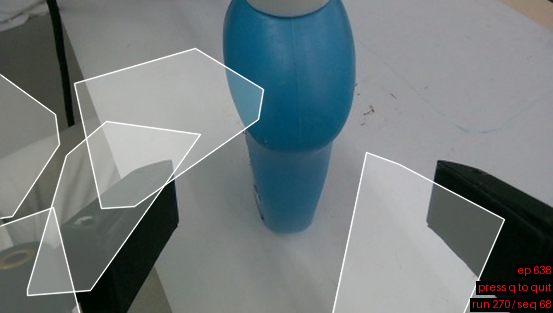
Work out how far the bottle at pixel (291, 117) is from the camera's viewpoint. 10.1 centimeters
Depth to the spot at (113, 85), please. 31.4 centimeters
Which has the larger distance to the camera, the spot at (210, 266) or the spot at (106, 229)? The spot at (210, 266)
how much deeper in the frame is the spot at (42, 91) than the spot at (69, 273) 111.2 centimeters
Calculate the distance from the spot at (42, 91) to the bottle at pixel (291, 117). 147.3 centimeters
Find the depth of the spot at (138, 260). 7.2 centimeters
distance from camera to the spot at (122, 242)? 6.5 centimeters
